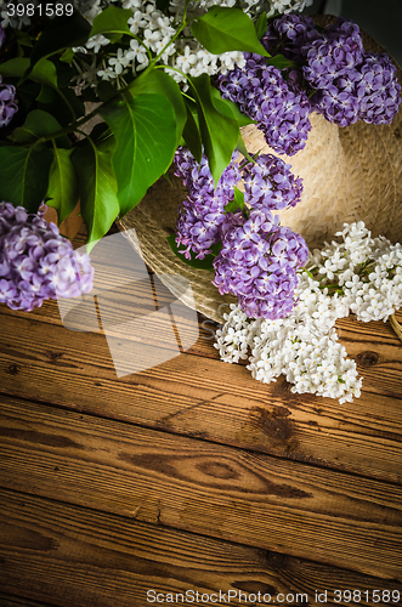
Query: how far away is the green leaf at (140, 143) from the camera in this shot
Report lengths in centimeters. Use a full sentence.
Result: The z-distance from the camera to the green leaf at (140, 143) is 44 centimeters.
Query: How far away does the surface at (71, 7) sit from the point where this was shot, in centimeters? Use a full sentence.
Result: From where the picture was taken, the surface at (71, 7) is about 50 centimeters away.
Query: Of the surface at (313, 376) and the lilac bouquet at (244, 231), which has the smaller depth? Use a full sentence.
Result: Out of the surface at (313, 376) and the lilac bouquet at (244, 231), closest to the camera is the lilac bouquet at (244, 231).
